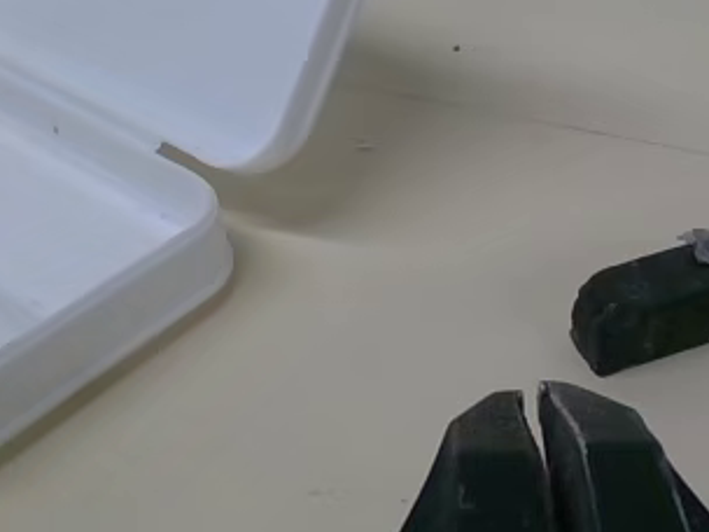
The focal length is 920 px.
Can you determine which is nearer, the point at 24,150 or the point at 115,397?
the point at 115,397

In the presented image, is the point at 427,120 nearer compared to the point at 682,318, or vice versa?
the point at 682,318

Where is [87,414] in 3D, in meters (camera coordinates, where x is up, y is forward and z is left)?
(-0.029, 0.180, 0.051)

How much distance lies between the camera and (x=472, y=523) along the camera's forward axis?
2.73 inches

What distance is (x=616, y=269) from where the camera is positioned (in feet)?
0.610

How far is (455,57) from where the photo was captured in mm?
276

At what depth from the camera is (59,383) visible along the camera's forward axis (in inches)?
7.19

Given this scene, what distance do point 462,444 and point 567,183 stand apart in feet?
0.520

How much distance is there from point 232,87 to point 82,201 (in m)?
0.045

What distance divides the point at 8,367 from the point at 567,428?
12.4 centimetres

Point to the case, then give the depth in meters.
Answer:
[17,110], 0.255 meters

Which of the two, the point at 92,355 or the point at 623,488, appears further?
the point at 92,355

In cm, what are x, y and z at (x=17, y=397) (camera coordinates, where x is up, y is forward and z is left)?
(-2.5, 17.6, 6.2)

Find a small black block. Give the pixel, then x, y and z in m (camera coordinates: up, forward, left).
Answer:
[672,297], at (-0.006, 0.178, -0.064)

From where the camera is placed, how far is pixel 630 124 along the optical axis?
0.247 meters

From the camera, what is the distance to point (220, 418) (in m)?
0.177

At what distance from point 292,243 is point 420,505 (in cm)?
14.3

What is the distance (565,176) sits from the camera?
0.229m

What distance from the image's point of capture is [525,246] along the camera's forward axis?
0.688 ft
